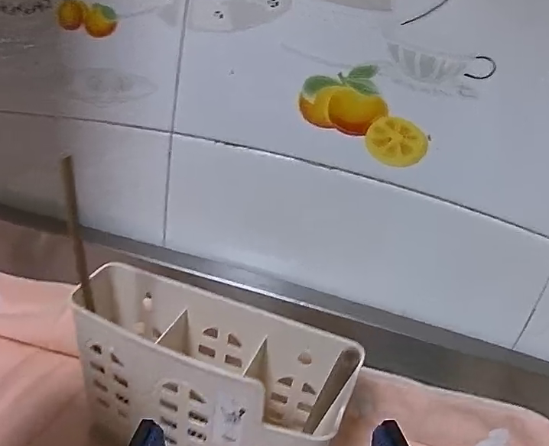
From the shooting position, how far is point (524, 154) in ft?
1.02

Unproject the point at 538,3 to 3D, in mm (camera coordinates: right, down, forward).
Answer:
(181, -163, 267)

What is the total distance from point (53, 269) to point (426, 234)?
0.35m

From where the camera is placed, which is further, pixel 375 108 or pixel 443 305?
pixel 443 305

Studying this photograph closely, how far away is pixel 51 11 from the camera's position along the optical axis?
361 mm

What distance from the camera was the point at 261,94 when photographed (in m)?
0.35

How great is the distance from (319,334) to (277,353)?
0.04 m

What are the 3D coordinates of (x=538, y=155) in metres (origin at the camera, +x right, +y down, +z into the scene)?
(0.193, -0.058, 0.308)

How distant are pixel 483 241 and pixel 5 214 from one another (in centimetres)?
45.6

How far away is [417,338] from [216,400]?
0.18m

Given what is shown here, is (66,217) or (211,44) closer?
(211,44)

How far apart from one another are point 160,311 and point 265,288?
95mm

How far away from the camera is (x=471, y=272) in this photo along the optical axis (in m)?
0.36

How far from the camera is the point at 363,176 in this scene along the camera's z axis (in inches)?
13.96

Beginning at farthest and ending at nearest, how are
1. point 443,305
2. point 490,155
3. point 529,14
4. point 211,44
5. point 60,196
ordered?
point 60,196
point 443,305
point 211,44
point 490,155
point 529,14

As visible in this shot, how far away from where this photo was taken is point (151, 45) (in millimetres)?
355

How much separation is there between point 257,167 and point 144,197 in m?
0.11

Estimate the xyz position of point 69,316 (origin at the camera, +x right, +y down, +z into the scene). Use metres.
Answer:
(-0.196, 0.083, 0.412)

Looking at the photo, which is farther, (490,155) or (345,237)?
(345,237)

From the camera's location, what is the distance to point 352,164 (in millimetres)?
353

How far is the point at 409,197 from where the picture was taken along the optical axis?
35.0cm

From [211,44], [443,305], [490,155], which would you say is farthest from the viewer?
[443,305]

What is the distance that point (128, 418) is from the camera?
31.5 centimetres
